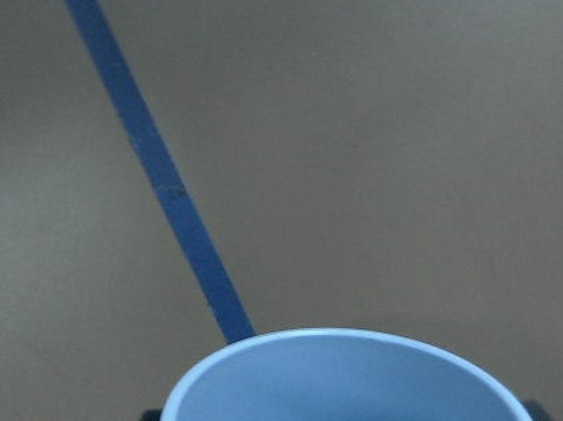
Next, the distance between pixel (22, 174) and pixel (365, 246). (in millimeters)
Approx. 119mm.

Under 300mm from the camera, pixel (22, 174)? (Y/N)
Y.

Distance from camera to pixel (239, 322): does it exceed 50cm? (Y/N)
N.

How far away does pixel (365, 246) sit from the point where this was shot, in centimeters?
Approx. 21.8cm.

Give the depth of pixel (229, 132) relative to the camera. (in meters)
Approx. 0.215m.

